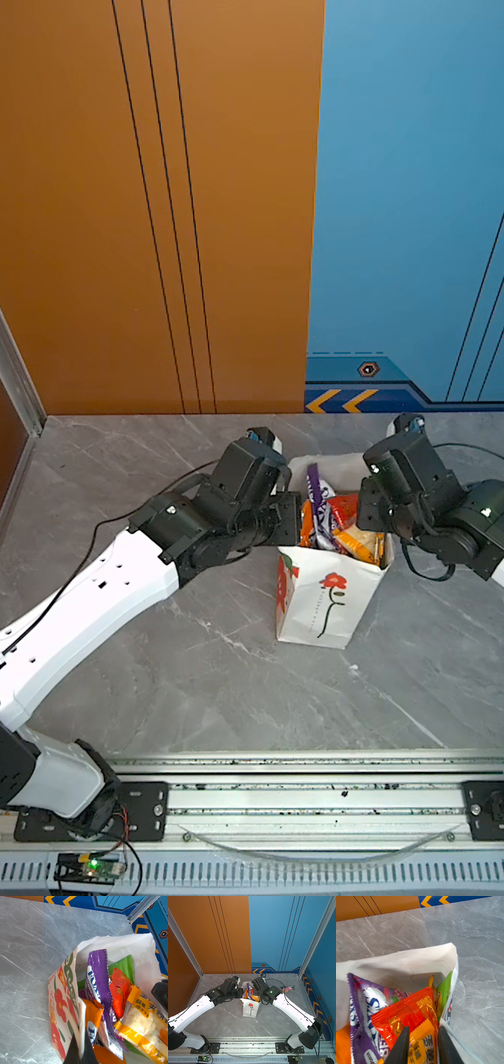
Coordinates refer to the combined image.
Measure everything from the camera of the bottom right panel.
<question>need to line up on the orange-yellow packet at <422, 1043>, how much each way
Answer in a sentence.</question>
<answer>I'd say 1 mm right and 32 mm down.</answer>
<question>Estimate the left/right move needed to align the gripper with the red packet at <405, 1009>. Tell me briefly.</question>
<answer>Something like 21 mm left.</answer>
<question>Could you estimate how far the purple packet at <364, 1002> is from the fingertips of the gripper? Tell me briefly.</question>
<answer>About 88 mm from the purple packet at <364, 1002>.</answer>
<question>What advance is still needed to bring the fingertips level with the red packet at <405, 1009>? Answer in a sentence.</question>
<answer>That'd be 43 mm.</answer>
